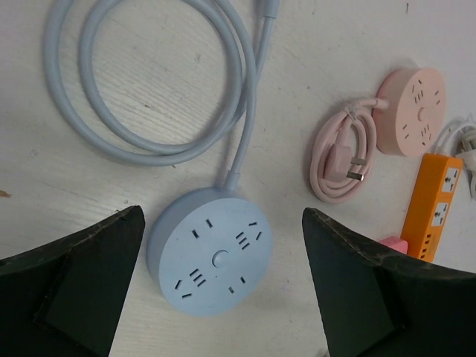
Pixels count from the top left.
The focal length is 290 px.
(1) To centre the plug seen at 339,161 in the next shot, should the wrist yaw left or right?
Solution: right
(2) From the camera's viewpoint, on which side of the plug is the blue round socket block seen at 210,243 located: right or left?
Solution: left
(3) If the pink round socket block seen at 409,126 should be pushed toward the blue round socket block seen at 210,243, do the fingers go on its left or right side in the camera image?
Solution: right
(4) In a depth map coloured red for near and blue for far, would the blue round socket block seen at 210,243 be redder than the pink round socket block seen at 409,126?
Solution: yes
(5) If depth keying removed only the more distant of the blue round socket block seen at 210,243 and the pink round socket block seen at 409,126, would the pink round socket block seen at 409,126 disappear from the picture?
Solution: yes
